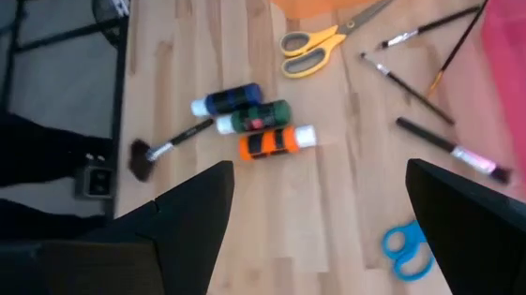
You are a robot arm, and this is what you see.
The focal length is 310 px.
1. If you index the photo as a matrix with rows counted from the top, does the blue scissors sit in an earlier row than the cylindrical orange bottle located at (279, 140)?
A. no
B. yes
A. no
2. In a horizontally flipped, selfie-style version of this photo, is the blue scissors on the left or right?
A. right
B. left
B. left
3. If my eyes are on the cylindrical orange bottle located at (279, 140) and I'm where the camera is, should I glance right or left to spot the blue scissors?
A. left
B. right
B. right
